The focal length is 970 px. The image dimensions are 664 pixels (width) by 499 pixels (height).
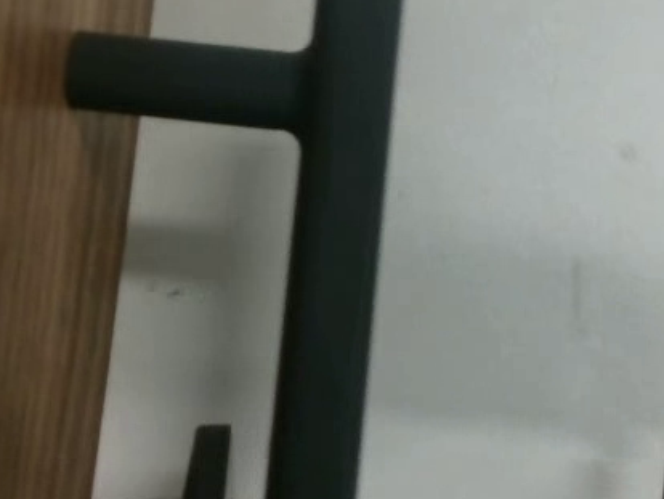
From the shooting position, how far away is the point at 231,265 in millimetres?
228

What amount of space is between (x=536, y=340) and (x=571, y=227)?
27 millimetres

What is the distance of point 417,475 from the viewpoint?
218 millimetres

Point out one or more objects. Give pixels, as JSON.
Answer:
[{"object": "handle", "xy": [331, 263]}]

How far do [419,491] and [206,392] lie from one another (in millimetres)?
54

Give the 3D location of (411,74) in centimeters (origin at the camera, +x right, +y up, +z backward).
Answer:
(1.9, 4.1, -23.2)

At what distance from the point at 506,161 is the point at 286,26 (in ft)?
0.20

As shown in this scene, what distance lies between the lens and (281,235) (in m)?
0.23

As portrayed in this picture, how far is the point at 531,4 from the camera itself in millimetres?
233

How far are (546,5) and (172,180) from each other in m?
0.10

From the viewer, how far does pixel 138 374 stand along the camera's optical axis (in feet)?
0.74

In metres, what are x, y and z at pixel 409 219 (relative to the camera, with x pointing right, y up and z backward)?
(0.018, 0.007, -0.227)

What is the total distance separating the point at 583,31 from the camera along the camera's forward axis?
0.760ft

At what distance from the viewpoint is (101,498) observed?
22.3 cm

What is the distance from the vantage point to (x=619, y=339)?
0.22 metres
